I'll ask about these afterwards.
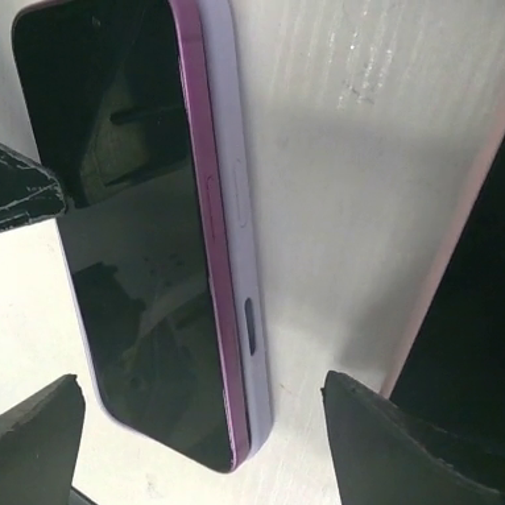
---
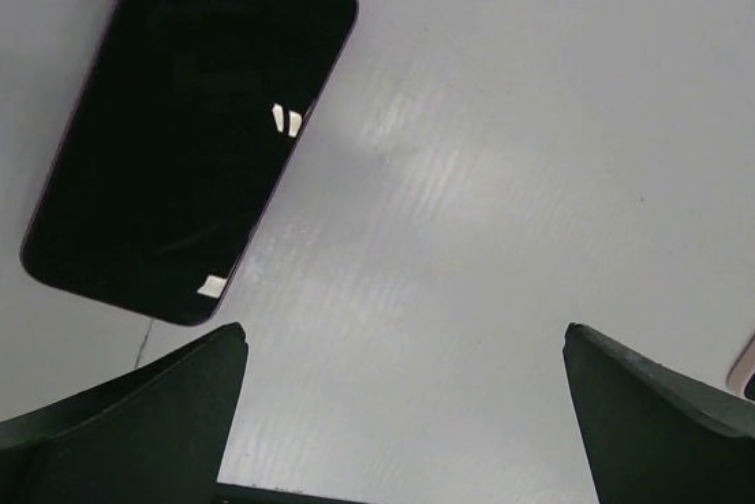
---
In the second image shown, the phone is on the left.
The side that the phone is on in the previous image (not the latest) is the left.
